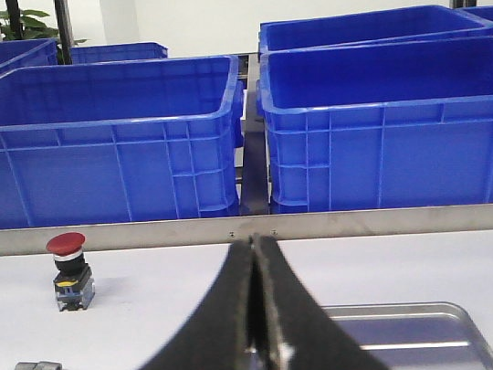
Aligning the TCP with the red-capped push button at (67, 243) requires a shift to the left.
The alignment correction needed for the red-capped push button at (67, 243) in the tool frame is 19cm to the left and 18cm down.
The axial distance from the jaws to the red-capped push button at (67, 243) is 31cm.
